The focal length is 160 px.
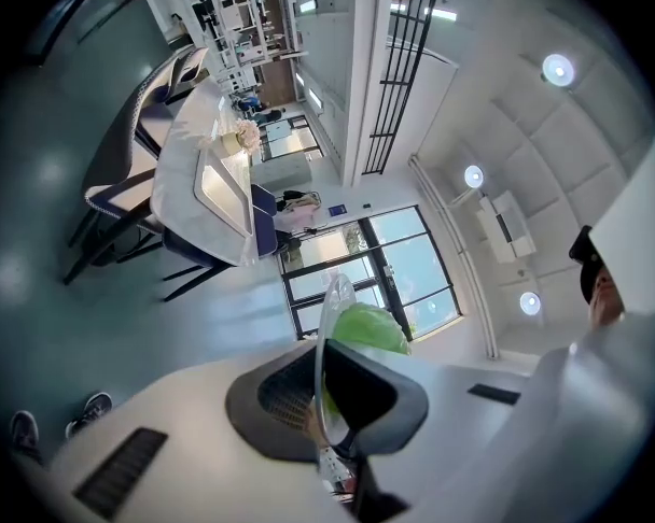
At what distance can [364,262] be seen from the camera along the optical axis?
14.046 ft

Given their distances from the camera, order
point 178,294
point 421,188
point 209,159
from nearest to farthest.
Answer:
point 209,159 → point 178,294 → point 421,188

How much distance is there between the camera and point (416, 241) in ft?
14.27

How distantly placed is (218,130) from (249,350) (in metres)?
2.04

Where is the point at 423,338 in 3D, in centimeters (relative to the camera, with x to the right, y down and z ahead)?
(242.9, 193.1, 353.8)

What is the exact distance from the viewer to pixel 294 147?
15.924ft

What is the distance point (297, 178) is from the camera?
4.22m

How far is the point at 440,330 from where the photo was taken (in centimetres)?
353.8

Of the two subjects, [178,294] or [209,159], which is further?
[178,294]

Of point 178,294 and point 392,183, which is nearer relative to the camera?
point 178,294

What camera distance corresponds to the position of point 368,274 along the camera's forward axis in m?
4.21

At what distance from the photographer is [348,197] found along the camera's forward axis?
4.38 m

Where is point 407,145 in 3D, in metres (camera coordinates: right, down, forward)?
(2.260, -3.241, 3.747)

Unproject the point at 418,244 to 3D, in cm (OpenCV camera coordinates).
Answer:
(261.0, -48.1, 432.9)

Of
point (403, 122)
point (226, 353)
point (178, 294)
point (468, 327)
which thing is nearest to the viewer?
point (178, 294)

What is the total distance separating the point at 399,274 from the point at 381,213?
5.868ft

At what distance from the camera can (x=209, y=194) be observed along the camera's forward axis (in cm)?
46.3

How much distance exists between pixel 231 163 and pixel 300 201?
312.1 cm

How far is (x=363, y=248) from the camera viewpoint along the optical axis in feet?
14.25

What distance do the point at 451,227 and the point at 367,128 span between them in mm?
3300

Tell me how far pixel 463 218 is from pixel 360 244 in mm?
3184

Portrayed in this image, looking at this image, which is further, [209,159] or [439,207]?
[439,207]

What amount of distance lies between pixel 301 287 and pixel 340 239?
66.03 inches
